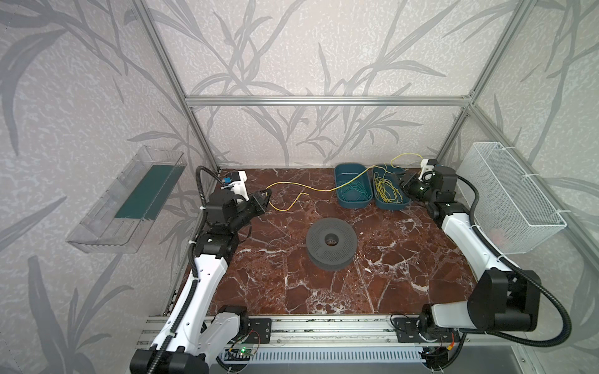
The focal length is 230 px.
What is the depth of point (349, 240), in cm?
89.5
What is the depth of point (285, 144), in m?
1.171
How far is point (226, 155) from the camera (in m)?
1.220
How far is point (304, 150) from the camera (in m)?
1.203
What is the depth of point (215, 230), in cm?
56.4
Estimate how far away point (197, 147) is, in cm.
110.6
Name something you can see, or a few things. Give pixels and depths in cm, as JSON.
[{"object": "dark grey foam spool", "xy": [335, 248], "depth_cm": 87.3}, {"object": "aluminium frame", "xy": [208, 150], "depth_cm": 115.7}]
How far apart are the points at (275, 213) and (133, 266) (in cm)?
52.4
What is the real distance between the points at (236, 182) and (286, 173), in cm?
57.7
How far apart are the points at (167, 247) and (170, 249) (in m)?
0.018
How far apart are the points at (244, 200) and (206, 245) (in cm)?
16.7
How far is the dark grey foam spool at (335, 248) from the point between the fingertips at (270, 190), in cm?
34.1
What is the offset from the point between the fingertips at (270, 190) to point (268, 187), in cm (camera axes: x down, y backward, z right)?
-1.1, 0.4, -0.4
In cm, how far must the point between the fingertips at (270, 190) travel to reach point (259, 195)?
9.2
